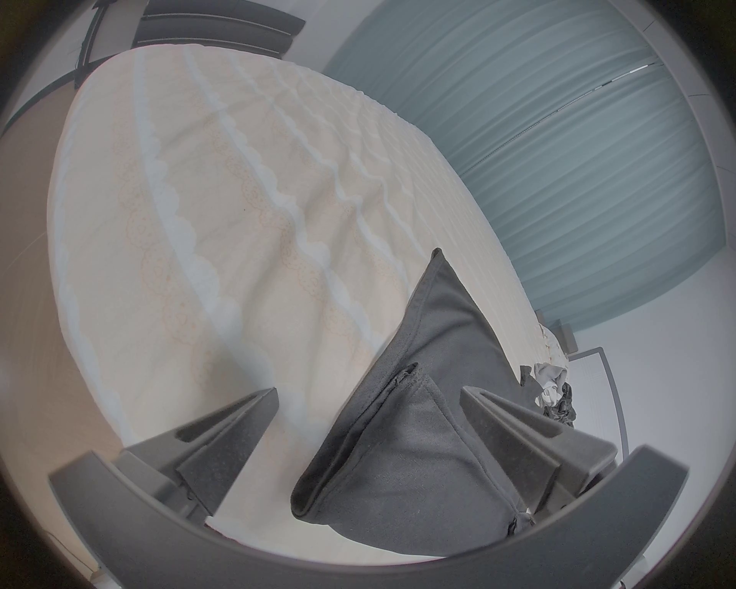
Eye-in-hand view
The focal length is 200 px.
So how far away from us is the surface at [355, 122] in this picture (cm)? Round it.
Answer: Around 31 cm.
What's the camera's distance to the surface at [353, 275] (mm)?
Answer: That's 159 mm.
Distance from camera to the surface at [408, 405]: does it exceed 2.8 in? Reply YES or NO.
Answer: YES.
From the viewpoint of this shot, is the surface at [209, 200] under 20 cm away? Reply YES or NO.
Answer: YES.
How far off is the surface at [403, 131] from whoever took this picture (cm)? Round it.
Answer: Close to 58 cm.
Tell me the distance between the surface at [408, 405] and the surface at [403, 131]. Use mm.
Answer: 808 mm
